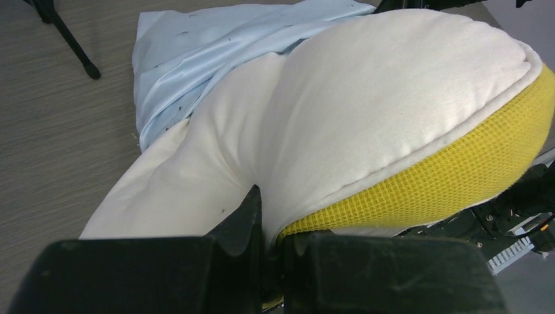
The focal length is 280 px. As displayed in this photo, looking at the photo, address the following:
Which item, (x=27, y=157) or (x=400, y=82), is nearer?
(x=400, y=82)

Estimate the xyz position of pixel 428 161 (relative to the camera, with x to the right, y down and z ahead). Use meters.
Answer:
(0.041, 0.001, 0.077)

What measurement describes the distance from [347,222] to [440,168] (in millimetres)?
29

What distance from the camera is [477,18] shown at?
67.5 cm

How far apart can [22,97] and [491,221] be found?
2.725ft

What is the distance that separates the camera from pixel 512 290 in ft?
1.561

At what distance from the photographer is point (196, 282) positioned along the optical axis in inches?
1.22

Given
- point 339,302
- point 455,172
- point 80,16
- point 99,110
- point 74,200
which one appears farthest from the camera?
point 80,16

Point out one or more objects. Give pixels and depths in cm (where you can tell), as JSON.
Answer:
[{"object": "pillowcase", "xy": [197, 46]}, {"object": "pillow", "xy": [366, 98], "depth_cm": 8.8}]

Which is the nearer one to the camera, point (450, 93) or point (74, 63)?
point (450, 93)

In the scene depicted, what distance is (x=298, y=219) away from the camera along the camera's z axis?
0.277ft

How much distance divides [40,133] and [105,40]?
0.652 feet

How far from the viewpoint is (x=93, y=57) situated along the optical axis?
0.502m

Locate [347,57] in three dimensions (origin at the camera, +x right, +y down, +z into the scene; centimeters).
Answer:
(2.4, -3.5, 9.7)

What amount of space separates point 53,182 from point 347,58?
1.635 feet

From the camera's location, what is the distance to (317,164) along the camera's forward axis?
0.087 m

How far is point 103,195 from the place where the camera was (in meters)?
0.432

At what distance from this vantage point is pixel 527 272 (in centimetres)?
49.0
